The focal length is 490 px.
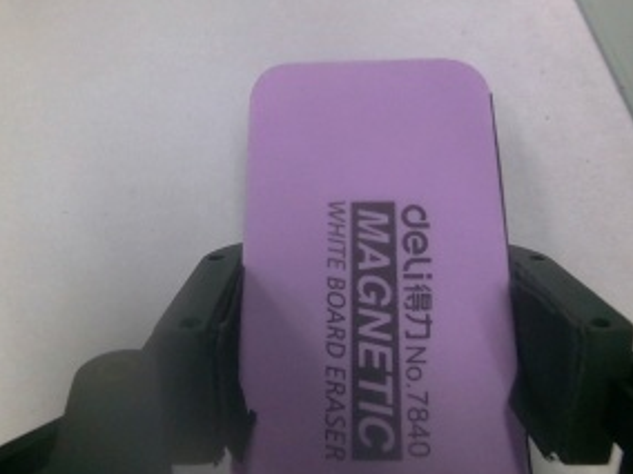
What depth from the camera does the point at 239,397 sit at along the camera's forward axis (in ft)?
0.244

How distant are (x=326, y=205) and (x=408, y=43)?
3.16 inches

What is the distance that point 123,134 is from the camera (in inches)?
5.40

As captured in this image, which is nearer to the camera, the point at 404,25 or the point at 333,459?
the point at 333,459

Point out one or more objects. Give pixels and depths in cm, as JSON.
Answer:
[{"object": "purple whiteboard eraser", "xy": [380, 283], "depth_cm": 7.8}]

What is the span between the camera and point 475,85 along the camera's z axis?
0.087 metres

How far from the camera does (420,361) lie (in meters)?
0.074

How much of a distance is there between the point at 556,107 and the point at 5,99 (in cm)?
15.7

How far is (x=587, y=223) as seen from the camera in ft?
0.390

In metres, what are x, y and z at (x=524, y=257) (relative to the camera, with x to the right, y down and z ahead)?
(0.037, 0.004, 0.084)

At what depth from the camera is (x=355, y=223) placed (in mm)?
81

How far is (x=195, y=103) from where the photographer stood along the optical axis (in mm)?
139

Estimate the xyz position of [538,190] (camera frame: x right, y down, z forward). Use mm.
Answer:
(57, -12, 123)

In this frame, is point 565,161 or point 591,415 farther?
point 565,161

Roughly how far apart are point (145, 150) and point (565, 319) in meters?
0.112

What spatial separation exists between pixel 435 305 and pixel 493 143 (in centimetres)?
3.1

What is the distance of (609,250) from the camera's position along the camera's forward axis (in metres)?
0.116

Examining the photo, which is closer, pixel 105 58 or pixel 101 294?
pixel 101 294
